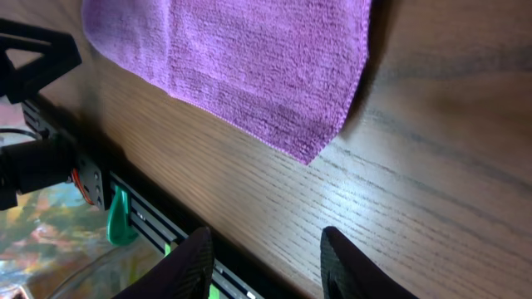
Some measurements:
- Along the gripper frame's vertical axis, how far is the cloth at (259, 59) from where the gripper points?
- The up/down offset of the cloth at (259, 59) from the tool axis, in the gripper's frame, is 52 millimetres up.
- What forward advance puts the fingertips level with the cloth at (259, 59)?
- The axial distance from the jaws to the cloth at (259, 59) is 103 millimetres.
